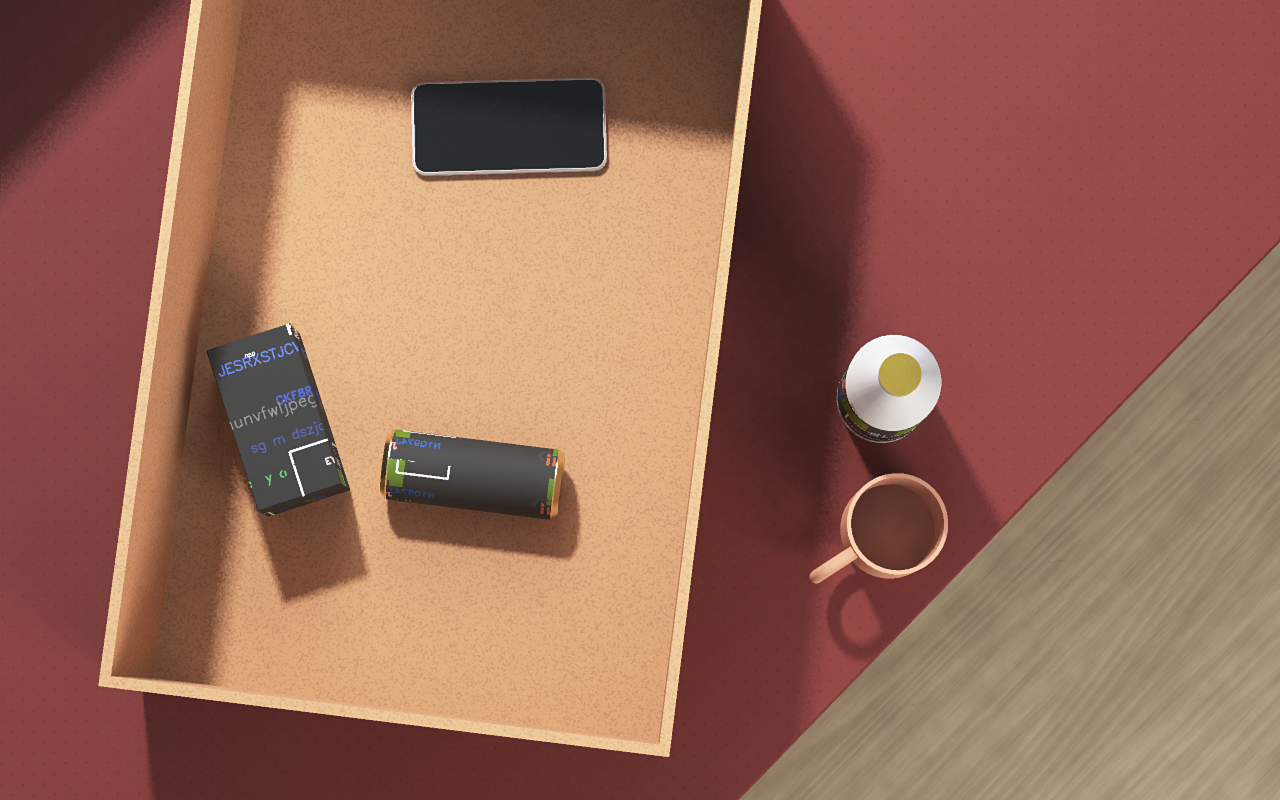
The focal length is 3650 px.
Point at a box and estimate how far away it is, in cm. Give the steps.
Pixel: (278, 420)
Opposite edges: (251, 336), (305, 504)
Size in pixels = sqrt((305 - 251)**2 + (504 - 336)**2) = 176 px
Actual size ~ 13.0 cm
Distance = focal length * actual size / size in pixels = 3650 * 13.0 / 176 = 269.6 cm
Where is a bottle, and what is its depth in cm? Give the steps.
Pixel: (888, 388)
Opposite edges: (855, 356), (920, 421)
Size in pixels = sqrt((920 - 855)**2 + (421 - 356)**2) = 92 px
Actual size ~ 6.7 cm
Distance = focal length * actual size / size in pixels = 3650 * 6.7 / 92 = 265.8 cm
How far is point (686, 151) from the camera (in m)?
2.788
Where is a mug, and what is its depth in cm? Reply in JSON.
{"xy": [890, 528], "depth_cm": 276.4}
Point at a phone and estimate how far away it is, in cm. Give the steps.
Pixel: (508, 126)
Opposite edges: (412, 129), (605, 124)
Size in pixels = sqrt((605 - 412)**2 + (129 - 124)**2) = 193 px
Actual size ~ 14.7 cm
Distance = focal length * actual size / size in pixels = 3650 * 14.7 / 193 = 278.0 cm
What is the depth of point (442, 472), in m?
2.716
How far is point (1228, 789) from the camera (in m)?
3.570
